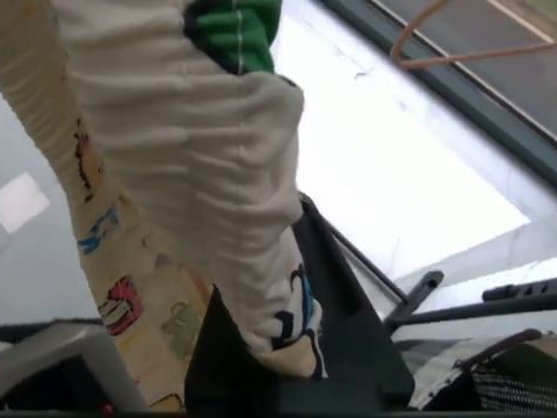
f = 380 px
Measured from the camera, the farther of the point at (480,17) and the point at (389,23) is the point at (389,23).
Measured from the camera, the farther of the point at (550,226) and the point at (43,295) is the point at (550,226).
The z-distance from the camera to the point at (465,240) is 114cm.
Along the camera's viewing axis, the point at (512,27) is 106cm out.
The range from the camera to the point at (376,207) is 116cm.
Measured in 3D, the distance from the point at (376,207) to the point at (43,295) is 100cm.
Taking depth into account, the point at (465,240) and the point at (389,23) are 73cm apart.
